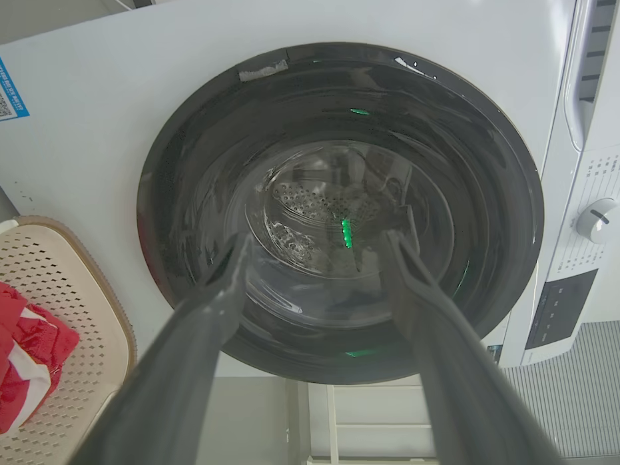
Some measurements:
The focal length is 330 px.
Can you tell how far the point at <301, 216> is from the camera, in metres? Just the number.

0.487

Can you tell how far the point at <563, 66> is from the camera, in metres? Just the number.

0.305

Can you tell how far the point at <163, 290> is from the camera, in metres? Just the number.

0.483

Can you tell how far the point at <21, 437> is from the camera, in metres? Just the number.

0.445

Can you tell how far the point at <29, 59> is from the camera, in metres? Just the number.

0.363

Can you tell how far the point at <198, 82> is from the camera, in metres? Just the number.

0.353

